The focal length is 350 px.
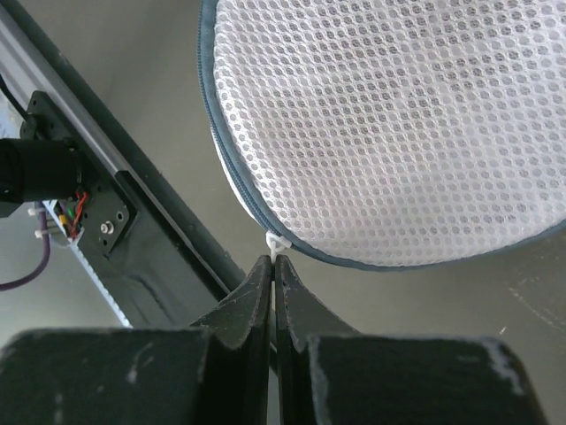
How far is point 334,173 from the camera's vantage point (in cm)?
13.2

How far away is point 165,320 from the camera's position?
347mm

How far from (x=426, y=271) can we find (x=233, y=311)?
177 mm

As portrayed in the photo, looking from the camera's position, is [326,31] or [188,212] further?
[188,212]

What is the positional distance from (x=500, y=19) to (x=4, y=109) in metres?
0.532

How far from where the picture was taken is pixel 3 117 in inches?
17.13

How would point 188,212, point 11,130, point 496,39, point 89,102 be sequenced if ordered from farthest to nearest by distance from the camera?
point 11,130
point 89,102
point 188,212
point 496,39

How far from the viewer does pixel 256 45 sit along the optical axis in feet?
0.420

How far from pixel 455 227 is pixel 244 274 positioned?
201 millimetres

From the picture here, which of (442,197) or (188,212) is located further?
(188,212)

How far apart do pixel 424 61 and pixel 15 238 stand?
0.551m

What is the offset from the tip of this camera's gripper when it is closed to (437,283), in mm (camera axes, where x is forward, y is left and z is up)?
(75, -104, -24)

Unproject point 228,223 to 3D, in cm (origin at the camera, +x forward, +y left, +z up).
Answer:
(29.6, 4.6, -0.7)

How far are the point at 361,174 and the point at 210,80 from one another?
68 millimetres

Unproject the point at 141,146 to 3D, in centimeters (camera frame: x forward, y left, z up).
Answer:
(33.3, 13.6, 6.7)

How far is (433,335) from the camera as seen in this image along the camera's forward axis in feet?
0.754

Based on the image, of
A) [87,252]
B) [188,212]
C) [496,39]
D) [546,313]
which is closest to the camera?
[496,39]

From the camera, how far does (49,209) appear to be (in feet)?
1.388

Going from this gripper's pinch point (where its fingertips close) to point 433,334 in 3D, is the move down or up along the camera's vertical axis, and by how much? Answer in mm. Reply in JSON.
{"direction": "down", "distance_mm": 59}

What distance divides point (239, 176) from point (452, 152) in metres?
0.080

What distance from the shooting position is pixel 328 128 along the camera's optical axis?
5.08 inches

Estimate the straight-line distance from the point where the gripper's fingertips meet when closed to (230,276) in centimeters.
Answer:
17.2

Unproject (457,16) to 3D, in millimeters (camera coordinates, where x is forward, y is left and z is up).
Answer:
(114, -58, 66)

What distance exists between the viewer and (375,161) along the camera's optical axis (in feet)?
0.428

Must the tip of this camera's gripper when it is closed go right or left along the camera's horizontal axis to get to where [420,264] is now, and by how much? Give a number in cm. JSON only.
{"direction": "right", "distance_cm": 5.7}

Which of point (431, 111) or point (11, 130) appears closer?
point (431, 111)

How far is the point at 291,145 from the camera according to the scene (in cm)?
13.0
